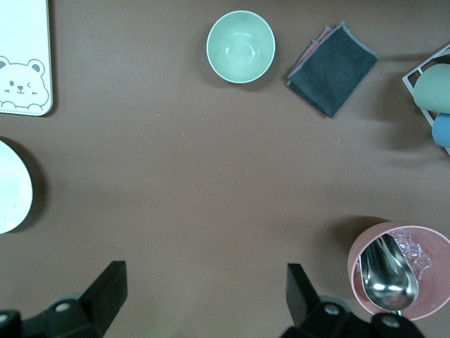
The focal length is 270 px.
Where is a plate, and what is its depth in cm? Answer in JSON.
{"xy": [16, 188], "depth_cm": 59.2}
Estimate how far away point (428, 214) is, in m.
0.575
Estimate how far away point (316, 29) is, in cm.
51.7
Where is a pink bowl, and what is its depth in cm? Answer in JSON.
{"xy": [433, 296], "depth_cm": 53.8}
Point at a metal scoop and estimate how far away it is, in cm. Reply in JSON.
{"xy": [389, 281], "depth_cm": 52.9}
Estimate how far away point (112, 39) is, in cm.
53.5
